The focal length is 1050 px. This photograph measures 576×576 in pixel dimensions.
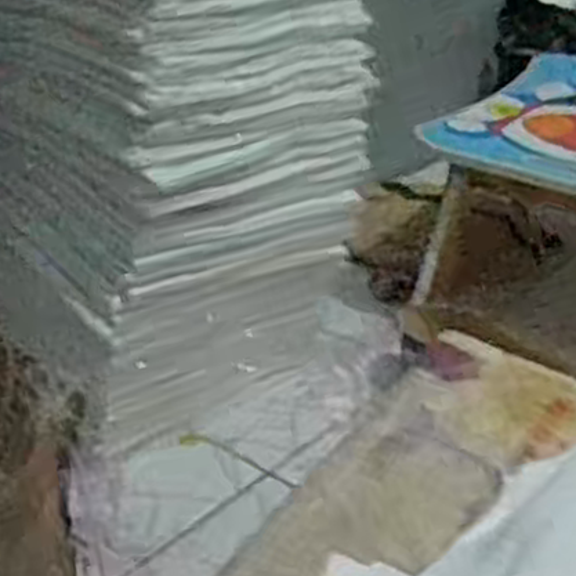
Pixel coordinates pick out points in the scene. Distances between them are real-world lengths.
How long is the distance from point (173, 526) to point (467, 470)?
53.1 centimetres

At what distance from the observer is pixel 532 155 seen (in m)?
1.379

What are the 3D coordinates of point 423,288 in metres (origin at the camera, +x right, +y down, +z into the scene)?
(0.180, 0.000, 1.415)

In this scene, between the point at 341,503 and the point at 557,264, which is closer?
the point at 341,503

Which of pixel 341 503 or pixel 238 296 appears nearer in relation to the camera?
pixel 341 503

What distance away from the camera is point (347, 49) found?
1.120 metres

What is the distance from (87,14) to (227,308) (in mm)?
360

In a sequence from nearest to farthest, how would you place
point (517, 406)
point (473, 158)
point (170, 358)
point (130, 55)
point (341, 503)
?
point (341, 503)
point (517, 406)
point (130, 55)
point (170, 358)
point (473, 158)

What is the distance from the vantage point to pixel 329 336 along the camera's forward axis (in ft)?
4.501

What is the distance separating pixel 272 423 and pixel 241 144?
1.090 feet

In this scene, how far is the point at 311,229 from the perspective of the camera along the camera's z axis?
119.3cm

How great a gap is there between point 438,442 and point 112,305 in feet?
1.646

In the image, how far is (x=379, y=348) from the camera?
1380mm

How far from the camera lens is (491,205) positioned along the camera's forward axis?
54.01 inches

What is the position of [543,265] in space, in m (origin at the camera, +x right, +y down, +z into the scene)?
(0.331, -0.029, 1.385)

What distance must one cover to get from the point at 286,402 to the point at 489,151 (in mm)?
442

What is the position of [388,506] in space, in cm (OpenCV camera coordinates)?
(5.0, 10.8, 52.5)

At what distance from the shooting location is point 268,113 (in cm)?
107.5

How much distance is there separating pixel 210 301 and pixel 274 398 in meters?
0.148

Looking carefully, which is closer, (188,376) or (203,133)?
(203,133)

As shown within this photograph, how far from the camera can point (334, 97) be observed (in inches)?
44.70

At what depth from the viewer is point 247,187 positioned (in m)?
1.104

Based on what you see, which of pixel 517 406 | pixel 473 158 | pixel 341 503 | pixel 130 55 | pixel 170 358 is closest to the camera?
pixel 341 503
